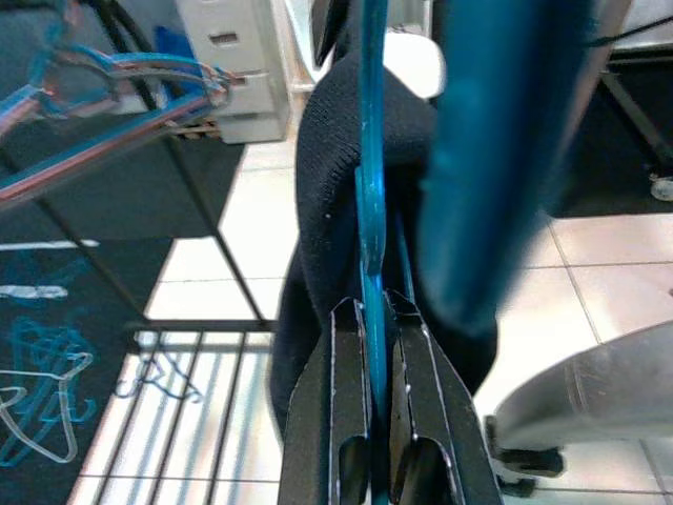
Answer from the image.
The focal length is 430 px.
<question>Tell me the distance from the camera to the spot at pixel (464,399). (in m)</question>
<answer>0.072 m.</answer>
<question>At what distance from the camera does the spot at pixel (135,47) appear? (in m)</question>
<answer>0.514 m.</answer>
<question>Guess how far the spot at pixel (351,307) is from the lens. (in m)</question>
<answer>0.093 m.</answer>
<question>How far apart, point to point, are the spot at pixel (400,464) and the spot at pixel (351,307)? (in m)</question>
<answer>0.032 m.</answer>
<question>Compared with the spot at pixel (334,190), is the spot at pixel (400,464) farther from the camera?</question>
<answer>No.</answer>
<question>Guess how far the spot at pixel (448,473) is from the lens. (in m)</question>
<answer>0.064 m.</answer>
